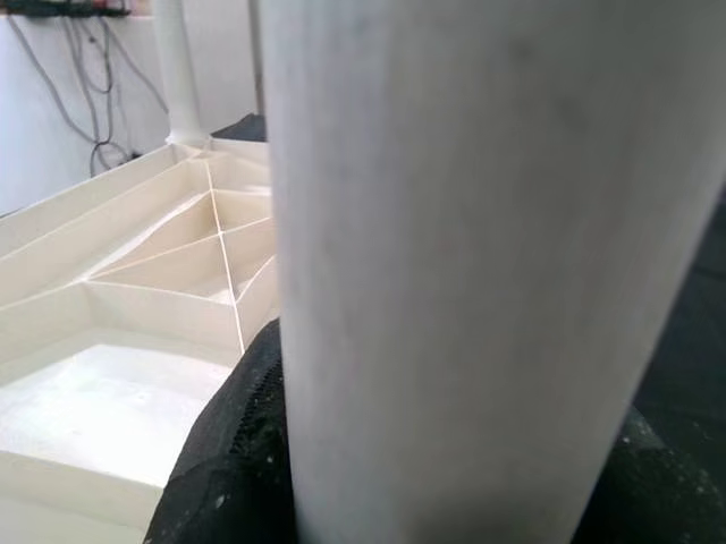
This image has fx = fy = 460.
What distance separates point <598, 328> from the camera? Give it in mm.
49 mm
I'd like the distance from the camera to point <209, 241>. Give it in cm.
31.2 cm
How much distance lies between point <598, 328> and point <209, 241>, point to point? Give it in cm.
29.5 cm
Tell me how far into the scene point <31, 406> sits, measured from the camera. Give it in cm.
22.1 cm
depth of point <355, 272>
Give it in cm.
5.0 cm
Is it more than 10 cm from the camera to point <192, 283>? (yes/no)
Yes
